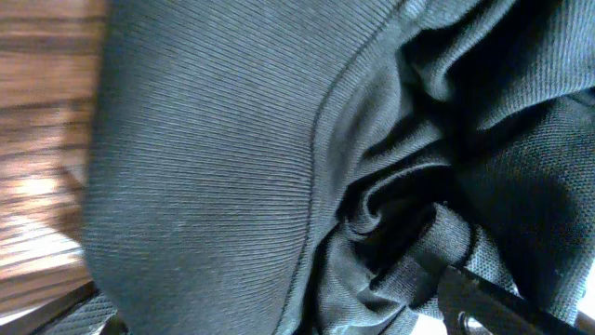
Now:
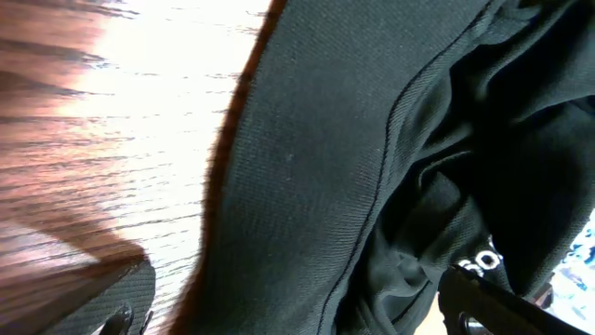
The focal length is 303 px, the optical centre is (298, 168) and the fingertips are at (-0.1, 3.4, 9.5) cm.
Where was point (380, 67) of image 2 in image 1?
[286, 71]
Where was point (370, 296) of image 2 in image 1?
[323, 330]
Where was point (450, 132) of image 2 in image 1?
[407, 135]
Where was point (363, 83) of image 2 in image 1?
[268, 95]
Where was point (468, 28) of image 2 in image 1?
[394, 10]
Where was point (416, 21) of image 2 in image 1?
[318, 7]
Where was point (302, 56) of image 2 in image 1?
[166, 75]
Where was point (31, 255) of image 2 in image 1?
out of view
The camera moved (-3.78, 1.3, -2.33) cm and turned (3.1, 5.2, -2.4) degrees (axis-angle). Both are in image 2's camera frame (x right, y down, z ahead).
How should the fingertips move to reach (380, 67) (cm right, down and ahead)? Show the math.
Same point in image 1: (286, 71)
Lens distortion: small
Corrected for the turn = (286, 71) rotated by (-3.1, -5.2, 2.4) degrees = (262, 87)
Shift in x = 262 − 380 = -118 px
Pixels from centre = 262 − 298 = -36 px
Depth = (focal length × move right − pixels from centre × move ahead) / shift = (303 × (-3.78) − (-36) × (-2.33)) / (-118) = (-1145.34 − 83.88) / (-118) = -1229.22 / (-118) = 10.4 cm
Right of the camera = (x − centre x) × depth / focal length = (380 − 298) × 10.4 / 303 = 2.8 cm
Down from the camera = (y − centre y) × depth / focal length = (67 − 168) × 10.4 / 303 = -3.5 cm
From the fingertips = (right, down, depth) − fingertips = (2.8, -3.5, 10.4) − (-0.1, 3.4, 9.5) = (2.9, -6.9, 0.9) cm
Between the fingers? no
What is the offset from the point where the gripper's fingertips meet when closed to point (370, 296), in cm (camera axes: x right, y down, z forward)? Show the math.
Same point in image 1: (323, 330)
Lens distortion: small
Corrected for the turn = (323, 330) rotated by (-3.1, -5.2, 2.4) degrees = (288, 352)
Shift in x = 288 − 370 = -82 px
Pixels from centre = 288 − 298 = -10 px
Depth = (focal length × move right − pixels from centre × move ahead) / shift = (303 × (-3.78) − (-10) × (-2.33)) / (-82) = (-1145.34 − 23.3) / (-82) = -1168.64 / (-82) = 14.3 cm
Right of the camera = (x − centre x) × depth / focal length = (370 − 298) × 14.3 / 303 = 3.4 cm
Down from the camera = (y − centre y) × depth / focal length = (296 − 168) × 14.3 / 303 = 6.0 cm
From the fingertips = (right, down, depth) − fingertips = (3.4, 6.0, 14.3) − (-0.1, 3.4, 9.5) = (3.5, 2.6, 4.8) cm
Between the fingers? no
